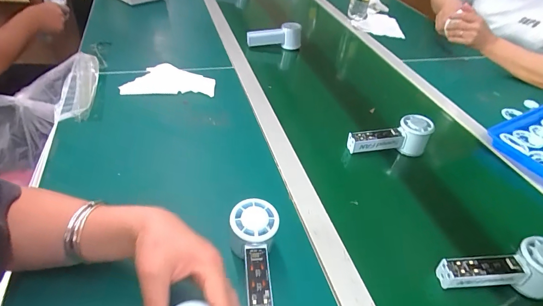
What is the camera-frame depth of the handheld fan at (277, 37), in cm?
95.7
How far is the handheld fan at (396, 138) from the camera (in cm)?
61.5
